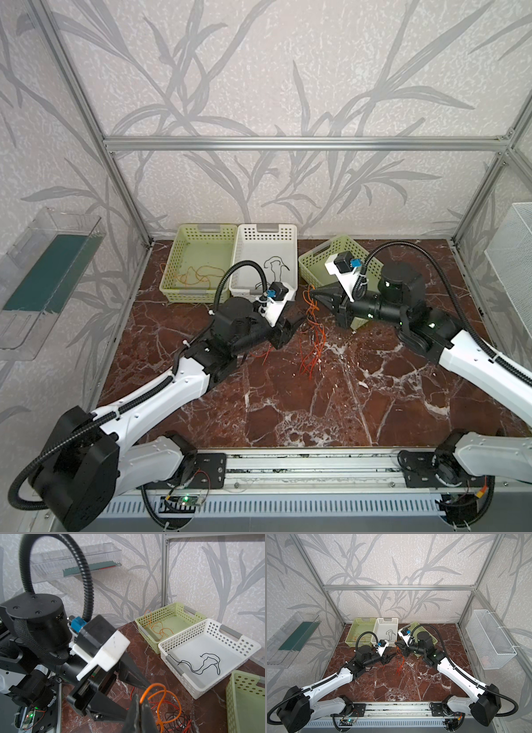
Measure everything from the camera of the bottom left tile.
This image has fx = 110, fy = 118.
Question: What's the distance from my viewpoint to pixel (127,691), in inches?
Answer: 16.4in

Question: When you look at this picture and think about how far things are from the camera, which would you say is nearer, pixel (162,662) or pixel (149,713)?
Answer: pixel (149,713)

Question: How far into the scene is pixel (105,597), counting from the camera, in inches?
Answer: 26.1in

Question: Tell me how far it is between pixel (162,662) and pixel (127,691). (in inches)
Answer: 7.1in

